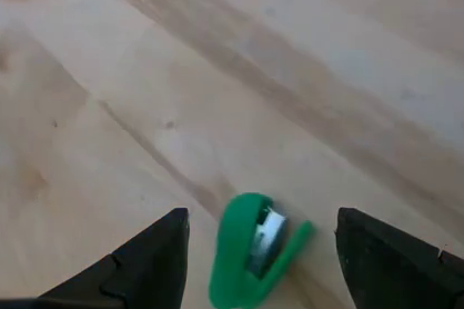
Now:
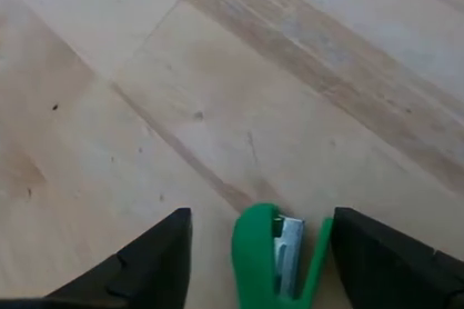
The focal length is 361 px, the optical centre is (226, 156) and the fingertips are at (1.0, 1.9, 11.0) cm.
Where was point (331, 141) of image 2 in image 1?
[279, 143]
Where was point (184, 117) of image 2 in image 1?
[159, 127]
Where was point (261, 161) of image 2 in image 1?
[222, 163]
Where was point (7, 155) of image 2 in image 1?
[17, 167]
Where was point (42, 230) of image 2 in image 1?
[47, 230]
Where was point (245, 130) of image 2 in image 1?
[209, 136]
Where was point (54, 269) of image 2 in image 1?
[58, 262]
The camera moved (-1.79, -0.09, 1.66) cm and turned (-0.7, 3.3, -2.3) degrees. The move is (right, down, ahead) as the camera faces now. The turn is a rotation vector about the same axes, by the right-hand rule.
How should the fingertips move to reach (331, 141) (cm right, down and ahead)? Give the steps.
Same point in image 1: (279, 143)
Lens distortion: small
With the camera's turn undone = (279, 143) rotated by (0.7, -3.3, 2.3) degrees = (259, 140)
Parallax in x = 259 - 331 = -72 px
Pixels from centre = 259 - 226 = 33 px
Depth = (focal length * move right - pixels from centre * move ahead) / parallax = (361 * (-1.79) - 33 * 1.66) / (-72) = (-646.19 - 54.78) / (-72) = -700.97 / (-72) = 9.7 cm
Right of the camera = (x - centre x) * depth / focal length = (331 - 226) * 9.7 / 361 = 2.8 cm
Down from the camera = (y - centre y) * depth / focal length = (141 - 156) * 9.7 / 361 = -0.4 cm
From the fingertips = (right, down, depth) - fingertips = (2.8, -0.4, 9.7) - (1.0, 1.9, 11.0) = (1.8, -2.3, -1.3) cm
Between the fingers? no
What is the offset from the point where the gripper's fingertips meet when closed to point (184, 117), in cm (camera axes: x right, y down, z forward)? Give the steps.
Same point in image 1: (159, 127)
Lens distortion: small
With the camera's turn undone = (159, 127) rotated by (0.7, -3.3, 2.3) degrees = (138, 119)
Parallax in x = 138 - 184 = -46 px
Pixels from centre = 138 - 226 = -88 px
Depth = (focal length * move right - pixels from centre * move ahead) / parallax = (361 * (-1.79) - (-88) * 1.66) / (-46) = (-646.19 - (-146.08)) / (-46) = -500.11 / (-46) = 10.9 cm
Right of the camera = (x - centre x) * depth / focal length = (184 - 226) * 10.9 / 361 = -1.3 cm
Down from the camera = (y - centre y) * depth / focal length = (117 - 156) * 10.9 / 361 = -1.2 cm
From the fingertips = (right, down, depth) - fingertips = (-1.3, -1.2, 10.9) - (1.0, 1.9, 11.0) = (-2.3, -3.1, -0.1) cm
Between the fingers? no
